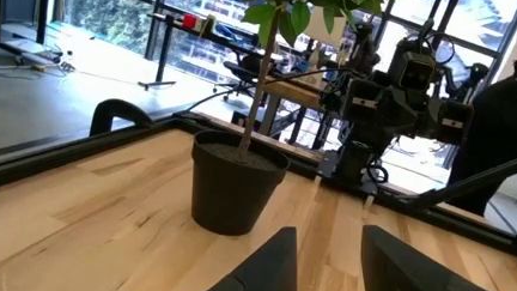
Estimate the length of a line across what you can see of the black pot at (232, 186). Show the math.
True size ~ 9.3 cm
Opposite edges: (194, 172), (268, 198)
Size in the image = sqrt((268 - 194)**2 + (198 - 172)**2) = 78 px
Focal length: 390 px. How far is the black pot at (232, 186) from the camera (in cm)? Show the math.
Distance = focal length * true size / size in the image = 390 * 9.3 / 78 = 46.5 cm
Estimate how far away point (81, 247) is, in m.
0.367
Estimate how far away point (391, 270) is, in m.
0.082
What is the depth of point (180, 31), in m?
4.375
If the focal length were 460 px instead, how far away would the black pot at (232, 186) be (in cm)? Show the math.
Distance = focal length * true size / size in the image = 460 * 9.3 / 78 = 54.8 cm
